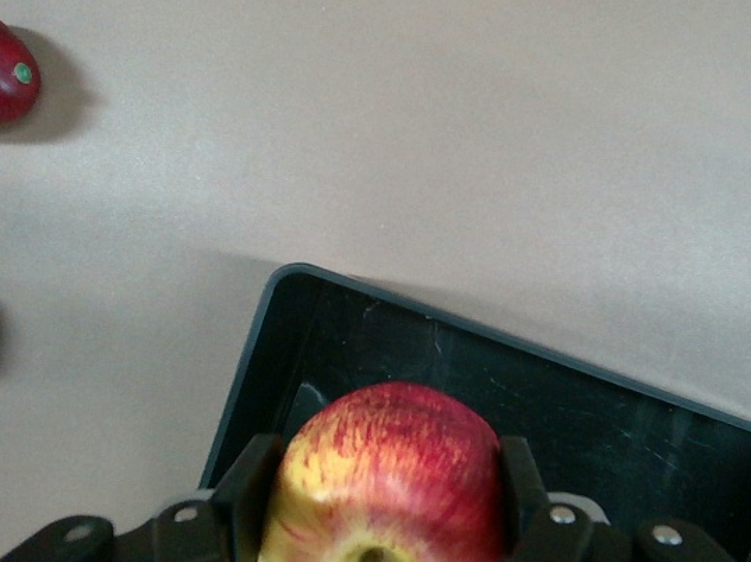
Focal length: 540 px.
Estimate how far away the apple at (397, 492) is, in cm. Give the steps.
Physical span ≈ 5.6 cm
Edges: (272, 492), (501, 492)
Apparent span = 501 - 272 = 229 px
Distance = focal length · physical span / apparent span = 540 · 5.6 / 229 = 13.2 cm
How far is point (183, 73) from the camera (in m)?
0.301
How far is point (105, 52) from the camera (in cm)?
29.9
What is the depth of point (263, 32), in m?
0.300
